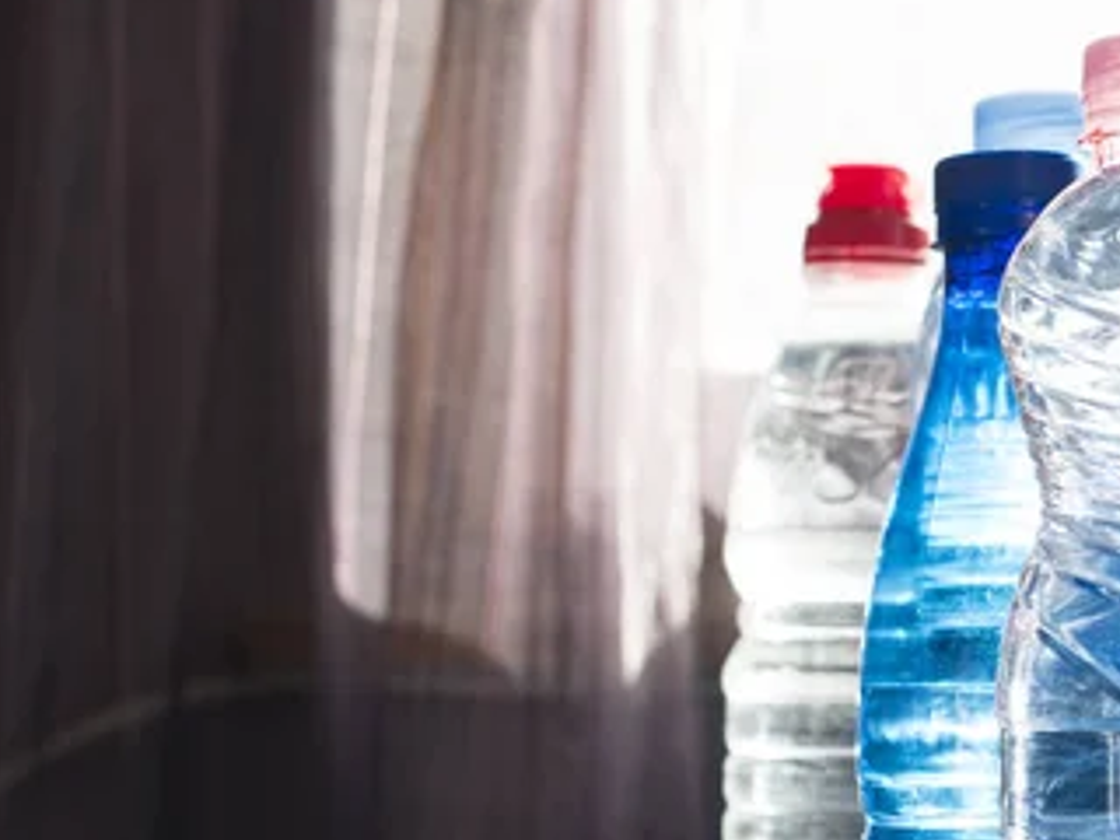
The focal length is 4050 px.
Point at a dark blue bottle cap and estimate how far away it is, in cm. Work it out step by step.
Position in the image: (995, 190)
Edges: (936, 211), (1076, 166)
Size in pixels = sqrt((1076 - 936)^2 + (211 - 166)^2) = 147 px
Actual size: about 3.0 cm
Depth = focal length * actual size / size in pixels = 4050 * 3.0 / 147 = 82.7 cm
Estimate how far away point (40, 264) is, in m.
1.110
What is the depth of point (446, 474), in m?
1.104
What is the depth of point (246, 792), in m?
1.117
